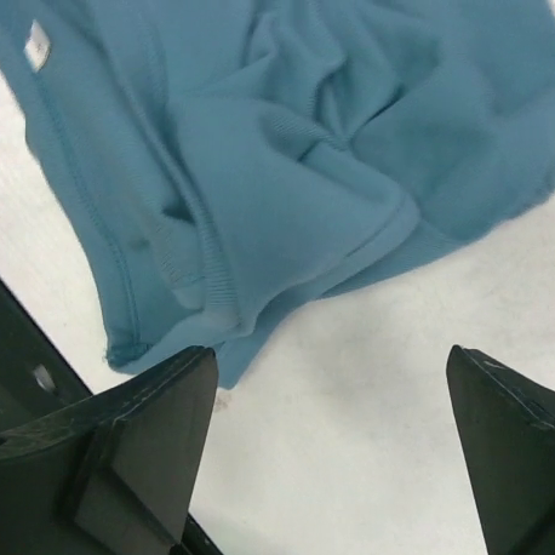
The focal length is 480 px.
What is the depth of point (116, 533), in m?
0.081
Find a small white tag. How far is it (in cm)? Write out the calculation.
Location: (38, 45)
Edge pixels: (32, 67), (43, 31)
Size in the image = sqrt((43 - 32)^2 + (67 - 31)^2) = 38 px
Physical size: about 1.6 cm
Depth = focal length * physical size / size in the image = 480 * 1.6 / 38 = 20.2 cm
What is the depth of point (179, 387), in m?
0.113
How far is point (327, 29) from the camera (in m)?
0.210
